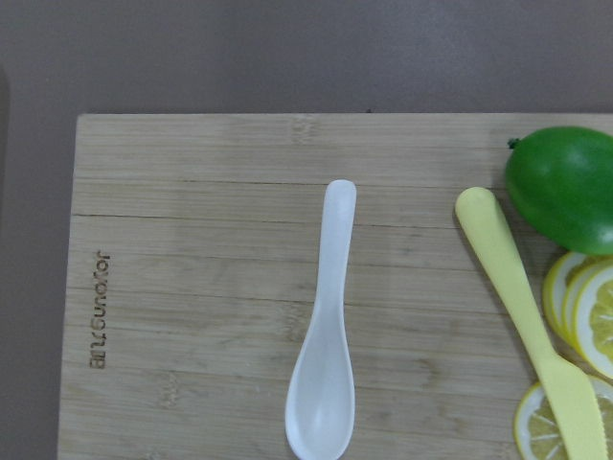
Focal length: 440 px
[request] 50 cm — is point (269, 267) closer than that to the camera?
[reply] yes
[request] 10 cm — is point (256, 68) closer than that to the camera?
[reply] no
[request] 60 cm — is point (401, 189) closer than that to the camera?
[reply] yes
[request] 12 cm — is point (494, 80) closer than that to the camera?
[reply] no
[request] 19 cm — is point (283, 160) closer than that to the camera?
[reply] no
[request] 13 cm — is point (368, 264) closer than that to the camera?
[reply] no
